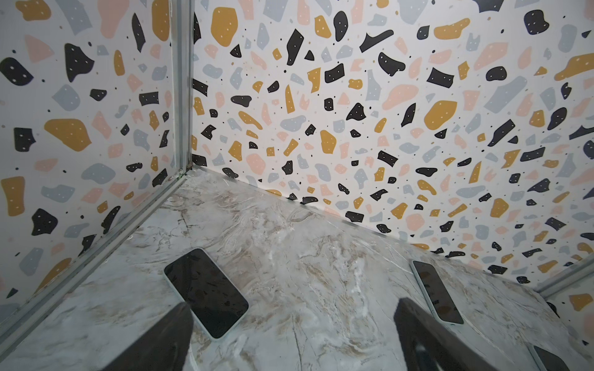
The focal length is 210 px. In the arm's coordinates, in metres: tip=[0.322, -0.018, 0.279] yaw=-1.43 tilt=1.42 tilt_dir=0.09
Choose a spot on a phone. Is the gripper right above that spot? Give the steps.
Phone: pixel (219, 305)
Where the gripper would land: below the image
Offset right in the image ~ -0.036 m
Offset up in the image ~ 0.132 m
Image right, in the arm's axes = (cos(yaw), sin(yaw)) = (cos(-1.43), sin(-1.43)) = (0.140, -0.990)
Image up, in the arm's axes = (-sin(yaw), cos(yaw)) = (0.990, 0.140)
Move = offset right * image right + offset up * image up = -0.036 * (0.140, -0.990) + 0.132 * (0.990, 0.140) = (0.126, 0.054) m
New position = tip + move = (0.322, -0.018) + (0.126, 0.054) = (0.448, 0.036) m
Distance to move = sqrt(0.126**2 + 0.054**2) = 0.137 m
Lined up (within 0.02 m)? 0.137 >= 0.02, so no
